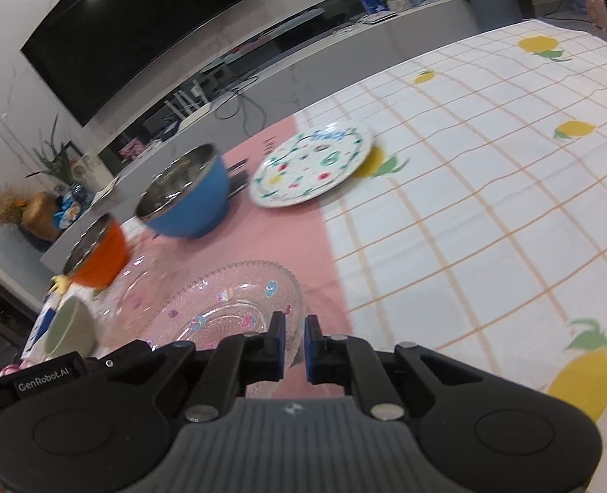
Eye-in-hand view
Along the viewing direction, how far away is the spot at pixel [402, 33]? 1112 mm
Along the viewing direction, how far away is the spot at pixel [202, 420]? 53 mm
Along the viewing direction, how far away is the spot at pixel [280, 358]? 93 mm
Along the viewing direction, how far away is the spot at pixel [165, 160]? 1396 mm
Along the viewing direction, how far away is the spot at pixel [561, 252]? 170 mm
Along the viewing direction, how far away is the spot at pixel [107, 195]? 1448 mm
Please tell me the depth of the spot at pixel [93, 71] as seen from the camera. 1118 mm
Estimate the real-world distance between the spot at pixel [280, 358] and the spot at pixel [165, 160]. 1534 mm
